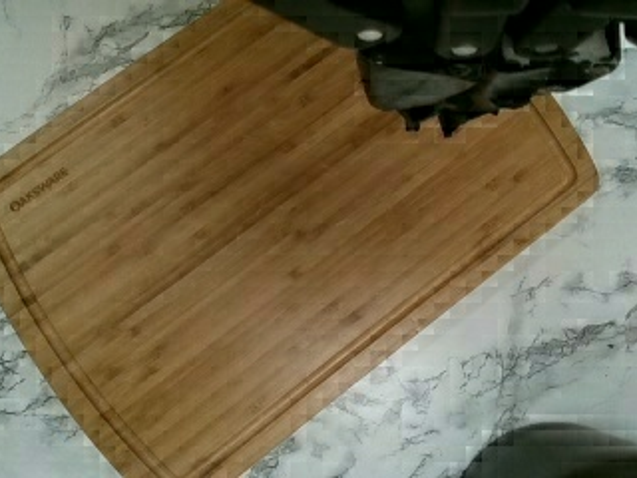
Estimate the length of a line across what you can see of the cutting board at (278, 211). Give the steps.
Real span: about 29.2 cm
Edge pixels: (156, 49), (386, 355)
Span in the image = sqrt((386 - 156)^2 + (355 - 49)^2) = 383 px
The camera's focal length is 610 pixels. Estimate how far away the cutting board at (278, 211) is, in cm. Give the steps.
Distance = focal length * real span / span in the image = 610 * 29.2 / 383 = 46.5 cm
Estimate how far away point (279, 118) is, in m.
0.469
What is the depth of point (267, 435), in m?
0.434
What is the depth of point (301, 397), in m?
0.436
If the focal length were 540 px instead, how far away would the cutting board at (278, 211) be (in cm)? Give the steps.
Distance = focal length * real span / span in the image = 540 * 29.2 / 383 = 41.2 cm
